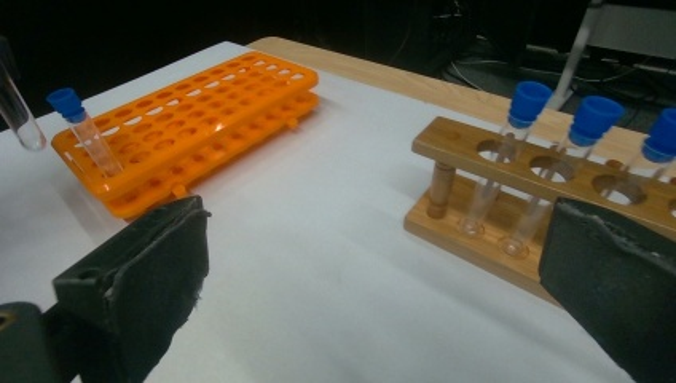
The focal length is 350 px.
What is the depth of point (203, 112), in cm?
33.8
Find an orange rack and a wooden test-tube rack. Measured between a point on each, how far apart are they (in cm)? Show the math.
Orange rack: at (182, 131), depth ≈ 31.5 cm
Wooden test-tube rack: at (451, 142), depth ≈ 20.7 cm
Offset across the image ≈ 21.1 cm
Depth offset = 31.5 − 20.7 = 10.8 cm
Straight-line distance = √(offset across the image² + depth offset²) = √(21.1² + 10.8²) = 23.7 cm
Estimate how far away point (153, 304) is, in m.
0.063
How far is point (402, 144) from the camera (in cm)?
35.2
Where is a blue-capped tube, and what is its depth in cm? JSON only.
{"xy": [528, 99], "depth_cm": 16.6}
